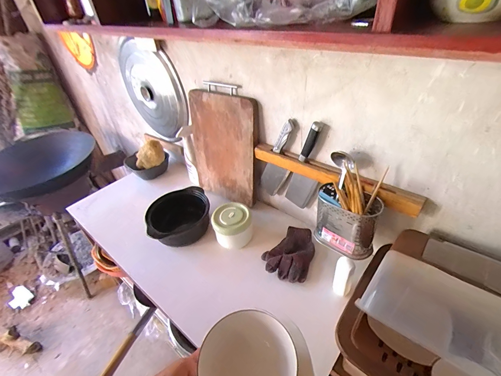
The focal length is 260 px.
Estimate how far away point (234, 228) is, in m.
0.80
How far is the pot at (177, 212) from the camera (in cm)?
92.4
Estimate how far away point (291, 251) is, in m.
0.78
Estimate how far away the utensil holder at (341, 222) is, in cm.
68.8
